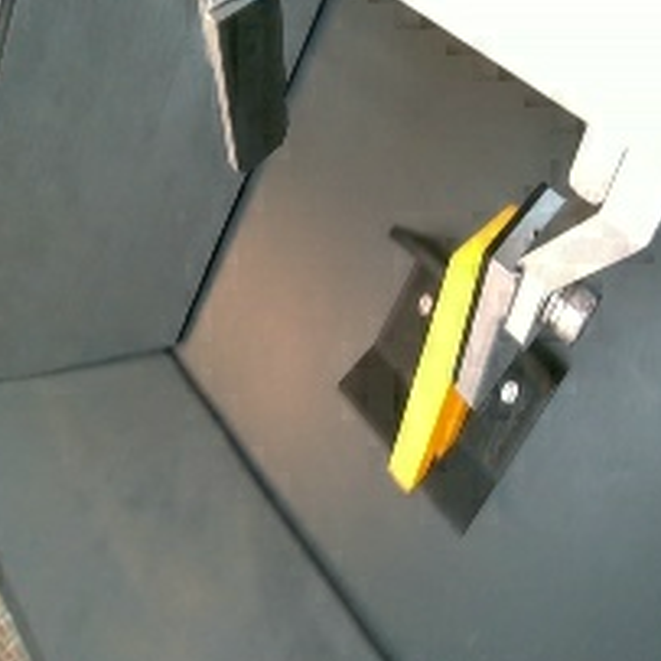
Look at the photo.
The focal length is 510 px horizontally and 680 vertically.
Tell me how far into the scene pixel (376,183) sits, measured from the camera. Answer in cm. About 40.3 centimetres.
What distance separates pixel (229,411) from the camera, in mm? About 487 millimetres.
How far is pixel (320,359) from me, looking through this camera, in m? About 0.434 metres.
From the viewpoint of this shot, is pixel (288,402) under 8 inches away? No.
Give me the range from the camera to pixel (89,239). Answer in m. About 0.463 metres.
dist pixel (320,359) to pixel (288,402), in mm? About 45 millimetres.
